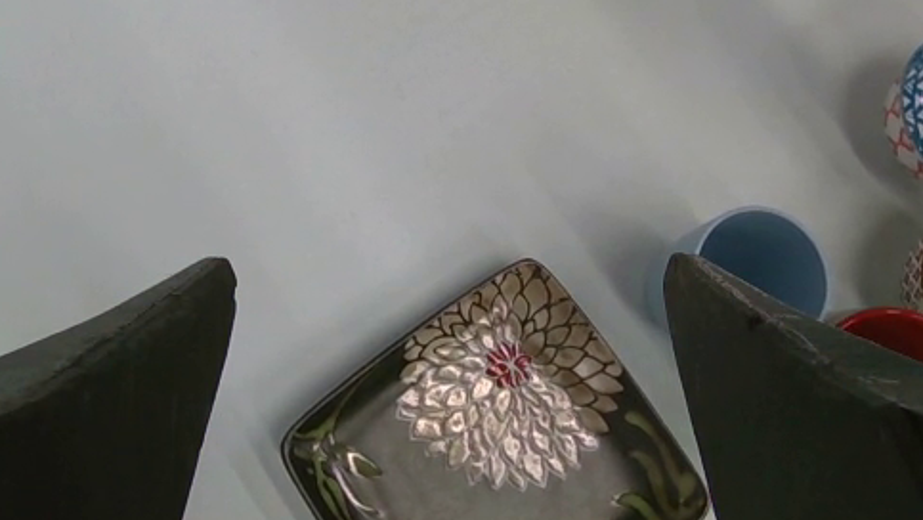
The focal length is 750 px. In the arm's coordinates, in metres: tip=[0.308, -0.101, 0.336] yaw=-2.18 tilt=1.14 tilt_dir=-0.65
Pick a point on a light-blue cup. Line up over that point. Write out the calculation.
Light-blue cup: at (757, 245)
Going straight down, the gripper lands at: (400, 347)
Error right in the image ≈ 0.200 m
Error up in the image ≈ 0.054 m
Image right, in the arm's axes = (cos(yaw), sin(yaw)) = (cos(-2.18), sin(-2.18)) = (-0.572, -0.820)
Image up, in the arm's axes = (-sin(yaw), cos(yaw)) = (0.820, -0.572)
Move = error right · image right + error up · image up = 0.200 · (-0.572, -0.820) + 0.054 · (0.820, -0.572) = (-0.070, -0.195) m
Target = tip + move = (0.308, -0.101) + (-0.070, -0.195) = (0.238, -0.296) m
Length of the move = √((-0.070)² + (-0.195)²) = 0.207 m
Lined up before the move (within 0.02 m)? 0.207 ≥ 0.02, so no
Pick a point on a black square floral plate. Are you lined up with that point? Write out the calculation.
Black square floral plate: at (493, 476)
Going straight down, the gripper lands at: (400, 347)
Error right in the image ≈ 0.057 m
Error up in the image ≈ -0.075 m
Image right, in the arm's axes = (cos(yaw), sin(yaw)) = (cos(-2.18), sin(-2.18)) = (-0.572, -0.820)
Image up, in the arm's axes = (-sin(yaw), cos(yaw)) = (0.820, -0.572)
Move = error right · image right + error up · image up = 0.057 · (-0.572, -0.820) + (-0.075) · (0.820, -0.572) = (-0.094, -0.004) m
Target = tip + move = (0.308, -0.101) + (-0.094, -0.004) = (0.214, -0.105) m
Length of the move = √((-0.094)² + (-0.004)²) = 0.094 m
Lined up (within 0.02 m)? 0.094 ≥ 0.02, so no
